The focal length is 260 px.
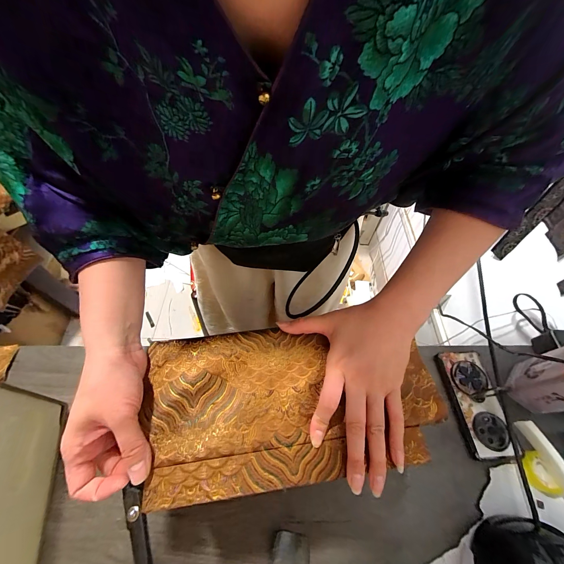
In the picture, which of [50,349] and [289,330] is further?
[50,349]

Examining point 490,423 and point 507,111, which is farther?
point 490,423

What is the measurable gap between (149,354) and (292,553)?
319 mm

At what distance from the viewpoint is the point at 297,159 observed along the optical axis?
0.210m

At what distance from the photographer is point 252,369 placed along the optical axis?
0.956 ft

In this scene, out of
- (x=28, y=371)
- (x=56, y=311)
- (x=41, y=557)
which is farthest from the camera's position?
(x=56, y=311)

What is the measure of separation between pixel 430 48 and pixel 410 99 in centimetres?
2.8

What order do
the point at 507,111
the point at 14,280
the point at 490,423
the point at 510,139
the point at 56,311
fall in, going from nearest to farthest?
the point at 507,111 → the point at 510,139 → the point at 490,423 → the point at 14,280 → the point at 56,311

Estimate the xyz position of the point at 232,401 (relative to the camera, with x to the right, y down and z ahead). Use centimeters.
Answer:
(-5.2, 12.5, 27.4)

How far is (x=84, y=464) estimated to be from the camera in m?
0.234

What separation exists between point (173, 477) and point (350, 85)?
1.131ft

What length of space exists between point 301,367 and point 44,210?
0.314 m

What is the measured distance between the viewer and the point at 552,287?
51.8cm

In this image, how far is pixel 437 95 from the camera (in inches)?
7.15

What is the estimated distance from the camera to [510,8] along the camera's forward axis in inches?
5.62

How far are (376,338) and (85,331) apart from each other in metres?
0.292

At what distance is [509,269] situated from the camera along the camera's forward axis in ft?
1.941

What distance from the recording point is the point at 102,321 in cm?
26.3

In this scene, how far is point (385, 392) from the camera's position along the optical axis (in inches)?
10.42

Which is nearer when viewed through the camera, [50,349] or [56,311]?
[50,349]

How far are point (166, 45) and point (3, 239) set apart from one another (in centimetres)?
102.1

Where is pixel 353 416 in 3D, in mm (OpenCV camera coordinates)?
(70, 131, 253)

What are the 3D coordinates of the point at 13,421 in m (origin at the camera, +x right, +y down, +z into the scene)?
(-0.337, 0.176, 0.328)
